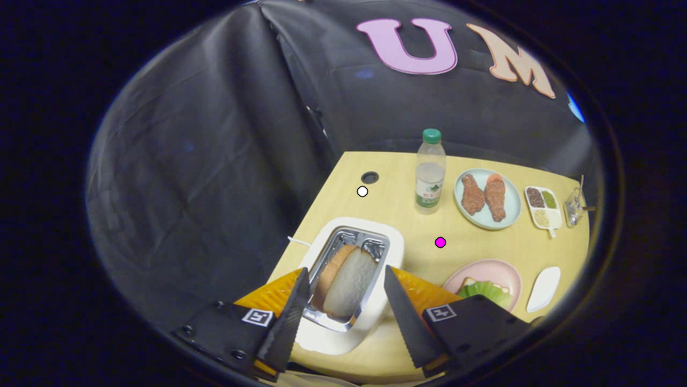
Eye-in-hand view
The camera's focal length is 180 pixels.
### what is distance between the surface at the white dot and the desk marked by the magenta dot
295 mm

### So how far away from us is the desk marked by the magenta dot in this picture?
366 mm

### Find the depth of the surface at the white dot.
556 mm

